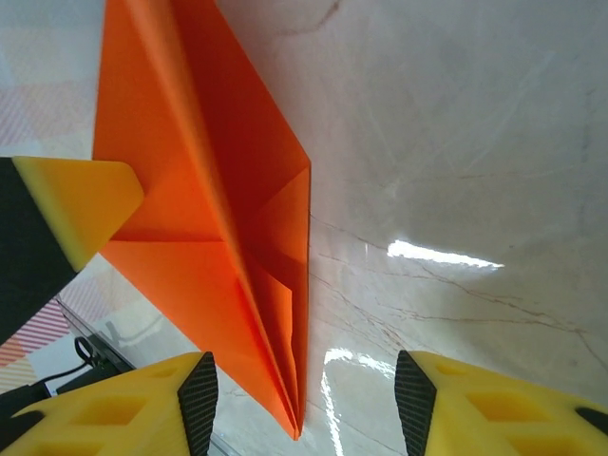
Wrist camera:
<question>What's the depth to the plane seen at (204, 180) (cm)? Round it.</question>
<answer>Somewhere near 13 cm.</answer>
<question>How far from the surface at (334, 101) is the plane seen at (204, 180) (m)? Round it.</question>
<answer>0.05 m or so.</answer>
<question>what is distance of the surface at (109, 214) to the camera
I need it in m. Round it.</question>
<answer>0.12 m.</answer>
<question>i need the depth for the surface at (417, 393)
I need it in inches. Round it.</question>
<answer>Looks like 3 in.</answer>
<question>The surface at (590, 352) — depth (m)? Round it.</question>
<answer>That's 0.08 m.</answer>
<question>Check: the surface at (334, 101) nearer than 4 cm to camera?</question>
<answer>No.</answer>
